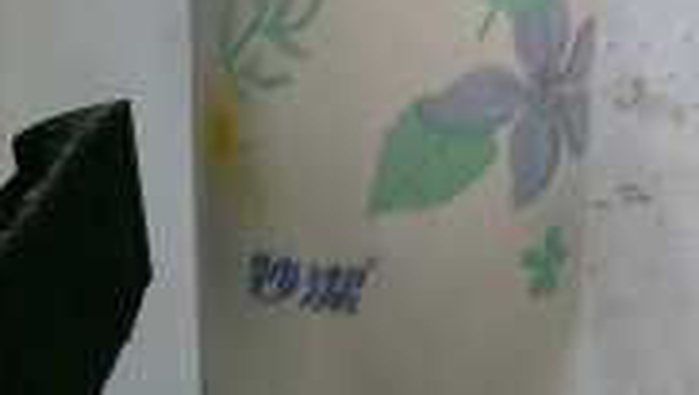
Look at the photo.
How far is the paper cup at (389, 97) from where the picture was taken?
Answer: 8.8 cm or so.
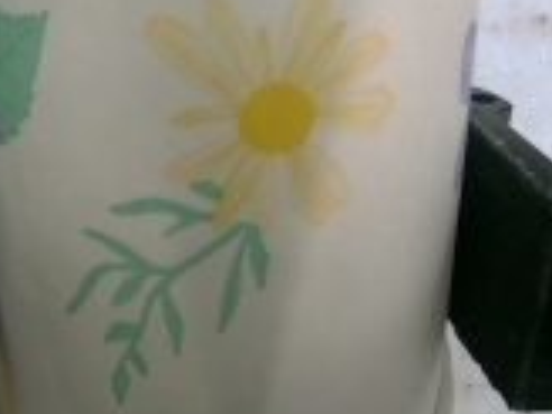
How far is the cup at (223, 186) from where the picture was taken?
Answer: 7.2 cm or so.
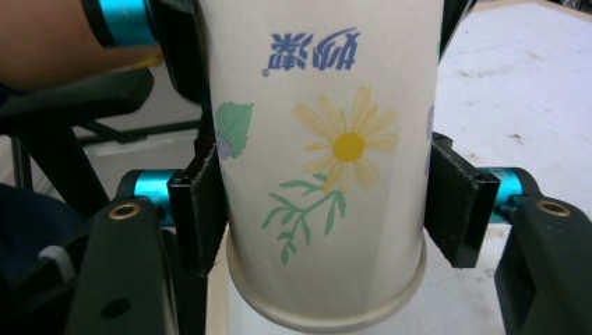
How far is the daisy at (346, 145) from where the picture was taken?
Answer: 7.0 cm or so.
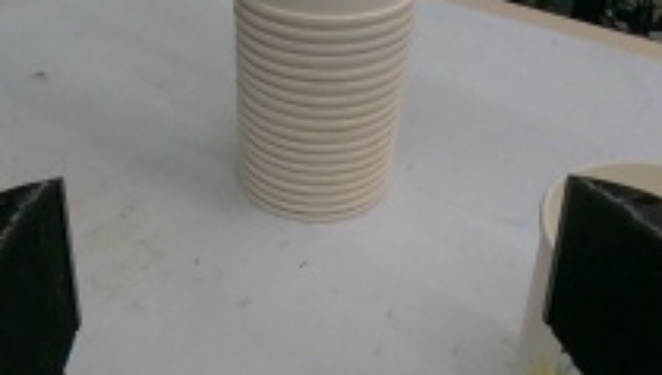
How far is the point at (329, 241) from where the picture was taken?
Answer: 29.6 cm or so.
